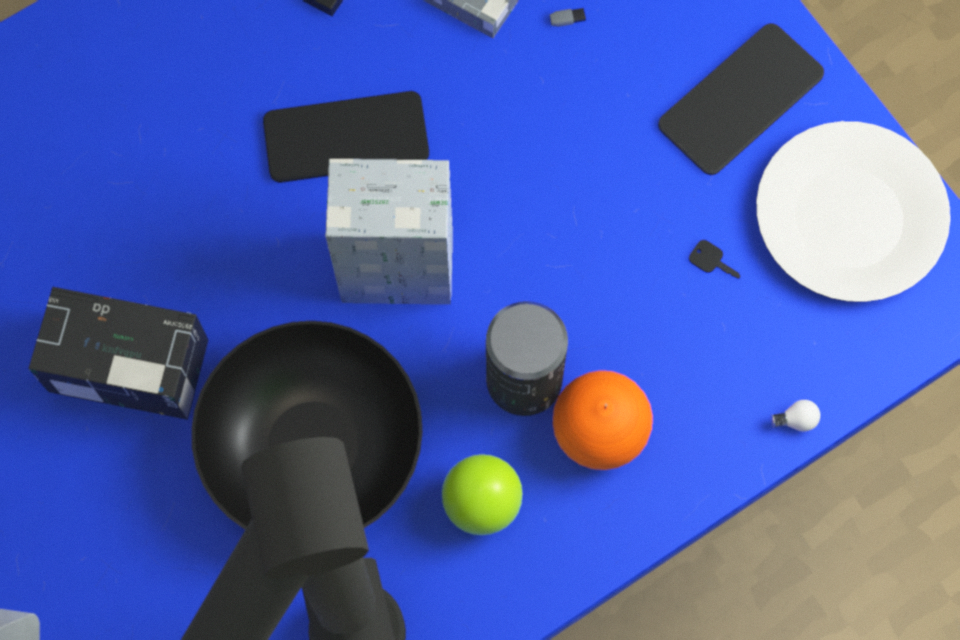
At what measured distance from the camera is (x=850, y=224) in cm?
160.0

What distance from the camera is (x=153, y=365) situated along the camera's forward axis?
4.890 feet

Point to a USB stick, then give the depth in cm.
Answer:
(567, 17), 165.7 cm

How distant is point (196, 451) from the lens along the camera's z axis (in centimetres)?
148.8

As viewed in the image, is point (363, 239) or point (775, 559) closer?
point (363, 239)

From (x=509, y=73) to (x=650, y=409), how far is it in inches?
13.91

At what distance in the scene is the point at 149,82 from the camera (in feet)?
5.413

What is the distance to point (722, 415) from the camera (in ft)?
5.089

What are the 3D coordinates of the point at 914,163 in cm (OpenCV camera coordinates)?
(38.5, -13.9, 160.2)

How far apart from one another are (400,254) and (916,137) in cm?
113.1

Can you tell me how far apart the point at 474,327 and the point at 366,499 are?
7.13 inches

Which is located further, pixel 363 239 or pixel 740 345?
pixel 740 345

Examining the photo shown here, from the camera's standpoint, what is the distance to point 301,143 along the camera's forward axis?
162.2cm

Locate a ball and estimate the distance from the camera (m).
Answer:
[482, 494], 1.463 m

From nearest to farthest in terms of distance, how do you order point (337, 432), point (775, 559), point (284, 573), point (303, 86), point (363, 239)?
point (284, 573) < point (363, 239) < point (337, 432) < point (303, 86) < point (775, 559)

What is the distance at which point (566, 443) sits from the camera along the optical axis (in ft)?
4.888

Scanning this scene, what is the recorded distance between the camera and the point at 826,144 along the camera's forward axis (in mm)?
1612

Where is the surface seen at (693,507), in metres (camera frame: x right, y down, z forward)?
(0.180, 0.158, 1.527)

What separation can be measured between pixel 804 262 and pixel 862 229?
6.4 cm
